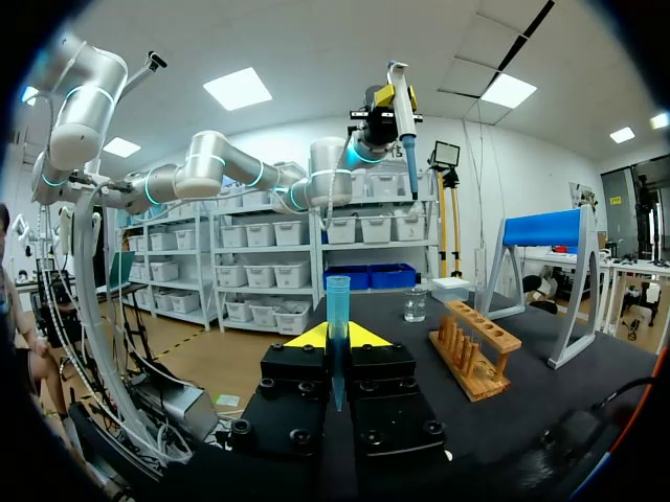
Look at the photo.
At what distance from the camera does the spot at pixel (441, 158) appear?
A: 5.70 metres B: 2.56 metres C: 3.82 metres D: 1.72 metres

D

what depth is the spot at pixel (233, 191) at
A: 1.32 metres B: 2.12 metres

B

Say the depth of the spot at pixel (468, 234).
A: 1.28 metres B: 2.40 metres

B

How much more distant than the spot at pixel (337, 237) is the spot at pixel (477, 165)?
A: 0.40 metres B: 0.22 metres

A

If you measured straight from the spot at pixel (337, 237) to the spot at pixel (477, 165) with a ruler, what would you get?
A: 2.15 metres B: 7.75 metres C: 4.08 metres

A

